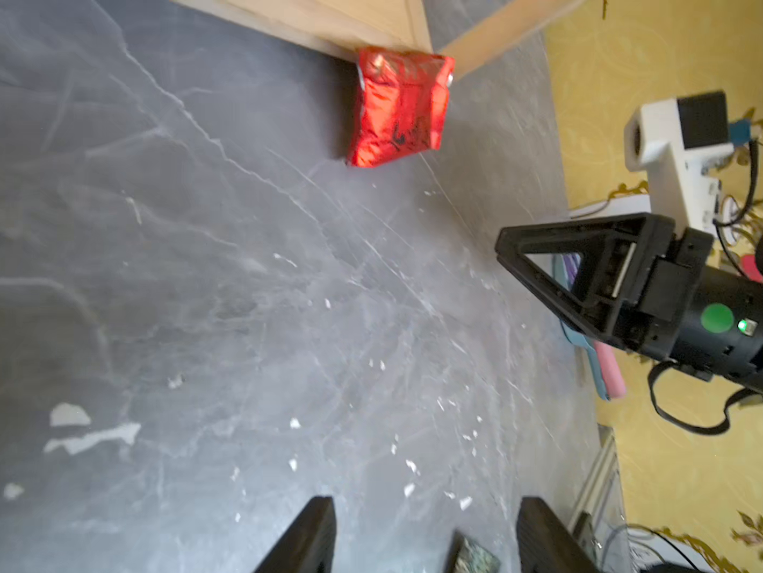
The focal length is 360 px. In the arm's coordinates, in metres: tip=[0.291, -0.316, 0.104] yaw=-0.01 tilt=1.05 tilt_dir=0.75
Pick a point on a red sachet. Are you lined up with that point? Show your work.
Red sachet: at (405, 82)
Spot straight below the gripper: (243, 464)
Gap right in the image ≈ 0.054 m
Gap up in the image ≈ 0.187 m
Image right, in the arm's axes = (cos(yaw), sin(yaw)) = (cos(-0.01), sin(-0.01)) = (1.000, -0.010)
Image up, in the arm's axes = (-sin(yaw), cos(yaw)) = (0.010, 1.000)
Move = gap right * image right + gap up * image up = 0.054 * (1.000, -0.010) + 0.187 * (0.010, 1.000) = (0.056, 0.186) m
Goal = tip + move = (0.291, -0.316) + (0.056, 0.186) = (0.347, -0.130) m
Length of the move = sqrt(0.056^2 + 0.186^2) = 0.194 m
Lined up (within 0.02 m)? 0.194 >= 0.02, so no
